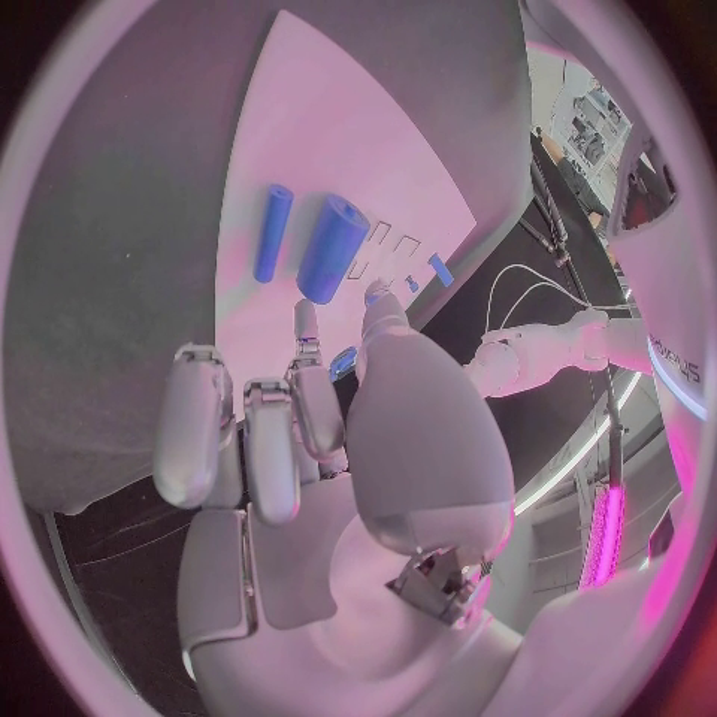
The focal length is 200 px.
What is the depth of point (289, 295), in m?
0.173
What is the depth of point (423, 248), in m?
0.253
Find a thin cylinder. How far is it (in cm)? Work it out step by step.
Pixel: (274, 230)
Edges: (263, 283), (282, 188)
Size in pixels = sqrt((282 - 263)^2 + (283 - 188)^2) = 97 px
Real size ≈ 4.9 cm
Depth = focal length * real size / size in pixels = 200 * 4.9 / 97 = 10.1 cm
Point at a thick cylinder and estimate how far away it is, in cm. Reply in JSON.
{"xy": [333, 248], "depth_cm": 12.0}
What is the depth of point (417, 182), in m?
0.152
